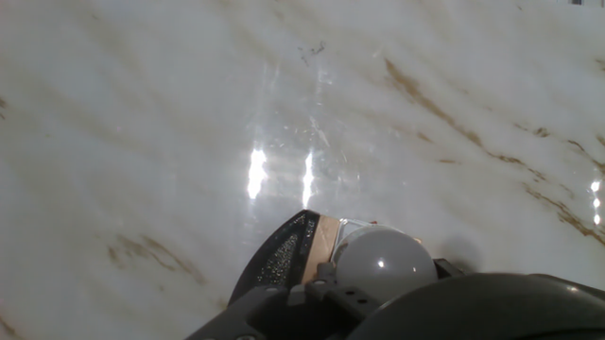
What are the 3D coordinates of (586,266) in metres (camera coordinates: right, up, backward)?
(0.203, -0.069, -0.313)

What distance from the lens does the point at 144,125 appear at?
0.32m

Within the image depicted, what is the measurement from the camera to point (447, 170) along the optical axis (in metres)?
0.32

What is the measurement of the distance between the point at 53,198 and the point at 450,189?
292mm

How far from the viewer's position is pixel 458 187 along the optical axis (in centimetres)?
32.0

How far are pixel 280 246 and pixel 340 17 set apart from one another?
18.5 centimetres

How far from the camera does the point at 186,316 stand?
0.991 feet

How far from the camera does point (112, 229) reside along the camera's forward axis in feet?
1.02

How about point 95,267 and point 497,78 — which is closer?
point 95,267

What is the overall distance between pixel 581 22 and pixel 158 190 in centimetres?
35.4

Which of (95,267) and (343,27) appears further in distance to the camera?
(343,27)

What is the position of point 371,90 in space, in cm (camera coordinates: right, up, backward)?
(4.9, 6.3, -32.9)

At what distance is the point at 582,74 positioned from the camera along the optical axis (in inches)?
13.14

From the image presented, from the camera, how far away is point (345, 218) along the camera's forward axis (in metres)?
0.32

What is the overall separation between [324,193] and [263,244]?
58mm

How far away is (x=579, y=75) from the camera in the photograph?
0.33 meters

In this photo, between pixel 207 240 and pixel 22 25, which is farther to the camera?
pixel 22 25

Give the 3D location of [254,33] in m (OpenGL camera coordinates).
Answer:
(-0.042, 0.108, -0.335)

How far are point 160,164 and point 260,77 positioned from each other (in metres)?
0.10

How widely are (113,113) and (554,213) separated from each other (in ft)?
1.11

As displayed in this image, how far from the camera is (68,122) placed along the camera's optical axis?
32.2 centimetres
